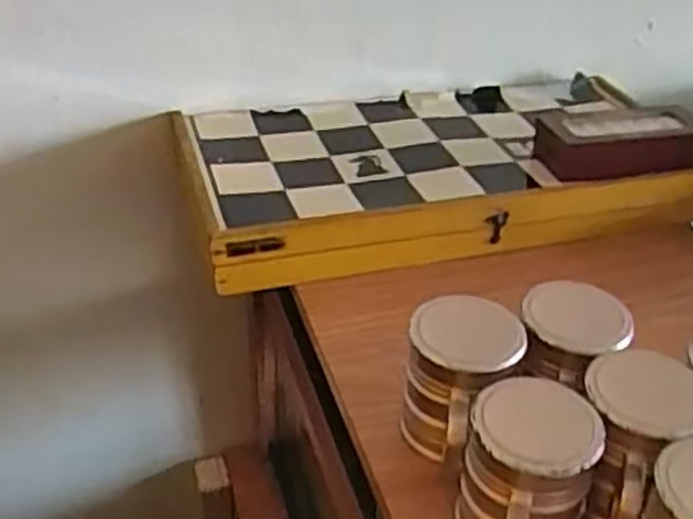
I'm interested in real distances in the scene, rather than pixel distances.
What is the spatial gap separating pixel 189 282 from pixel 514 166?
40.4 cm

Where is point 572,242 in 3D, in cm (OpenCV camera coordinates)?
(20.8, -1.5, 74.8)

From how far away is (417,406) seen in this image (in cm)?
52.5

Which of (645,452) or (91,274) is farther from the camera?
(91,274)

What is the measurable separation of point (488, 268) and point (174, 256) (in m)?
0.384

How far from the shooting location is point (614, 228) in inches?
29.69

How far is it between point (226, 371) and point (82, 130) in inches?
13.69

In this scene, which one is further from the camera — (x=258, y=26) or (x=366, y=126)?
(x=258, y=26)

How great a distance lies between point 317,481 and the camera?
1.073 metres

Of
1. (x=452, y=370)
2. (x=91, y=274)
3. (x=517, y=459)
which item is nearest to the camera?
(x=517, y=459)

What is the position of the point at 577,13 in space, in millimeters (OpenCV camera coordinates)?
(328, -350, 1154)

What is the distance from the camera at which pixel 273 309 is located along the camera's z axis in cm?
98.7

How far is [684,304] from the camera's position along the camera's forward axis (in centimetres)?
69.5

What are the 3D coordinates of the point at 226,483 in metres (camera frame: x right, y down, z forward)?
(-0.157, 0.295, 1.089)

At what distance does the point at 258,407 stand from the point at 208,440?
83 millimetres

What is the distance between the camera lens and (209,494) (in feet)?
3.585

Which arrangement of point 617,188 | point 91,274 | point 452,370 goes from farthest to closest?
point 91,274 > point 617,188 > point 452,370

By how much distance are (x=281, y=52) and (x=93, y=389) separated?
1.569ft

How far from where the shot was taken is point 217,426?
3.546 feet

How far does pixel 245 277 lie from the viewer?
674 mm

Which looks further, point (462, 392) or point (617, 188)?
point (617, 188)

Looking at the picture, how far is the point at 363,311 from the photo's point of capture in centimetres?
66.9

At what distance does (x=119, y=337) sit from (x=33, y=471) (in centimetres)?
21.9
